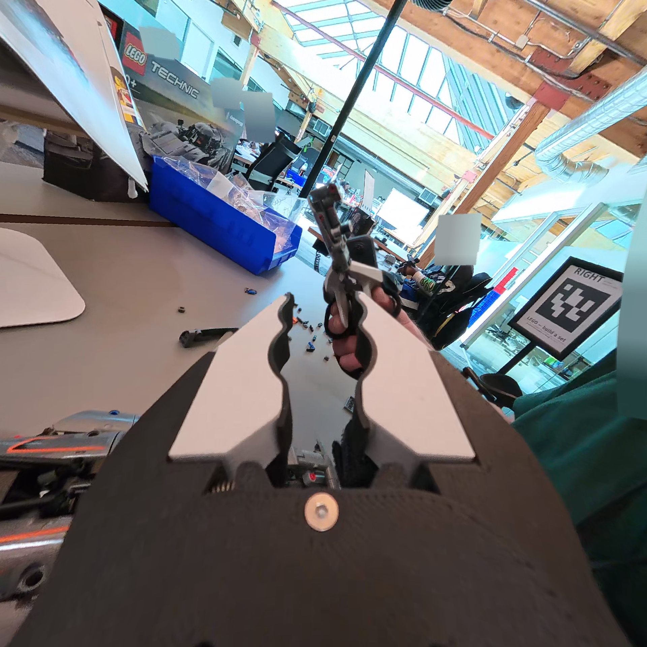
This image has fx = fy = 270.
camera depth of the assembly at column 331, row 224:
8.5 inches
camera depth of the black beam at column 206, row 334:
13.3 inches
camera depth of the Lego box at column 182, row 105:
20.4 inches
